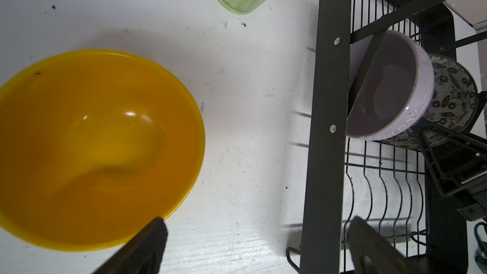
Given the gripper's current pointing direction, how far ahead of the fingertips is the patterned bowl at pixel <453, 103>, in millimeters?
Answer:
141 mm
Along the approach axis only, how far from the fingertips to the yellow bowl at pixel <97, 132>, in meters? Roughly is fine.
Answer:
0.07 m
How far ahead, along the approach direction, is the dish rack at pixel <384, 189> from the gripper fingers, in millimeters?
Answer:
164 mm
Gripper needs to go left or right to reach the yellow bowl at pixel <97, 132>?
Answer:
Left
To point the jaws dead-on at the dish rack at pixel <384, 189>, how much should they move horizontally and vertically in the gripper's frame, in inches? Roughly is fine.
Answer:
Right 8 in and down 6 in
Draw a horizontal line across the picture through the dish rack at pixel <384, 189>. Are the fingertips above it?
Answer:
No
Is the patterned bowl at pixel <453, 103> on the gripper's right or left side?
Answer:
Right
